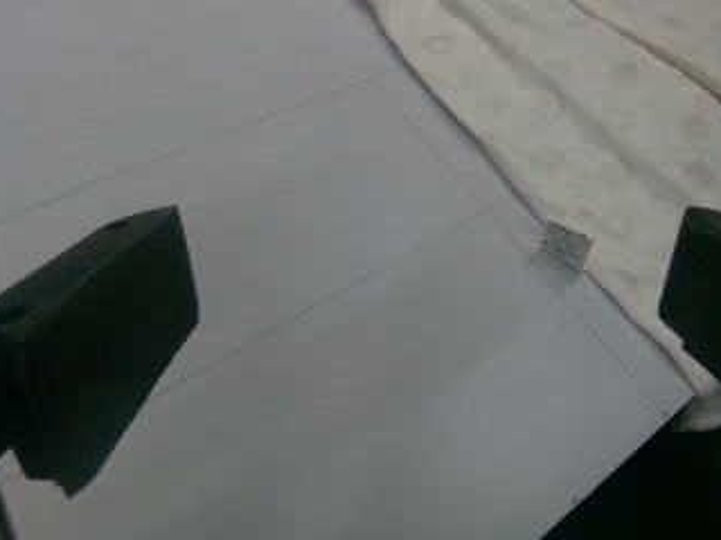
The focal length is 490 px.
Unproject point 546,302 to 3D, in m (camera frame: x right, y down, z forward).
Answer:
(0.075, 0.013, 0.192)

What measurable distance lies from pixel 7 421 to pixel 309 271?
0.445ft

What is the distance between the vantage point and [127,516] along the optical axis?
5.89 inches

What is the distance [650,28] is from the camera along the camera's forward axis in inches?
10.67

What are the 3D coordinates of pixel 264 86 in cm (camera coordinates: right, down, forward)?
(-4.5, -8.8, 23.7)

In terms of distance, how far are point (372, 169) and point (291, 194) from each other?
38 millimetres

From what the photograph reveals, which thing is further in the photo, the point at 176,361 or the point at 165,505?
the point at 176,361

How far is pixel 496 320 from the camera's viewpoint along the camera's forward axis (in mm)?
187

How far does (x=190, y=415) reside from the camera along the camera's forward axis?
0.540 ft

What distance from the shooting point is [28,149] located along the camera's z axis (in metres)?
0.211

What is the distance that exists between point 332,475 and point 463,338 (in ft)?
0.221

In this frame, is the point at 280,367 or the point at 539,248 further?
the point at 539,248

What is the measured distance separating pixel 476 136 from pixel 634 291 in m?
0.098

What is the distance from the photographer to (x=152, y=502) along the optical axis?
0.152 meters

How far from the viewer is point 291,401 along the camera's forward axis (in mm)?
168

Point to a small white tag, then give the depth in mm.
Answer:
[568, 246], 191 mm

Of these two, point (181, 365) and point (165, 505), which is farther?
point (181, 365)

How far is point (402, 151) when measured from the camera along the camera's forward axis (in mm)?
224
